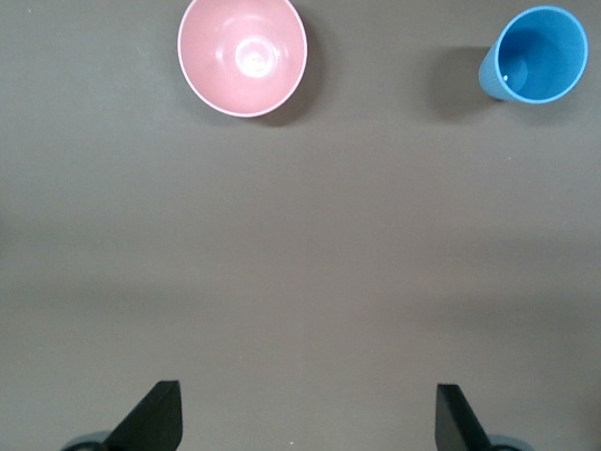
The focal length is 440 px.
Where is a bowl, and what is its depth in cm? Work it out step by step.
Location: (242, 34)
Endpoints: (177, 47), (306, 47)
Apparent size = 306 - 177 = 129 px
Actual size ≈ 13.6 cm
Depth = focal length × actual size / apparent size = 440 × 13.6 / 129 = 46.4 cm
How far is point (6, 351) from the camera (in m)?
0.591
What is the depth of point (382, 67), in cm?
49.5
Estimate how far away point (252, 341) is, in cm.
57.3
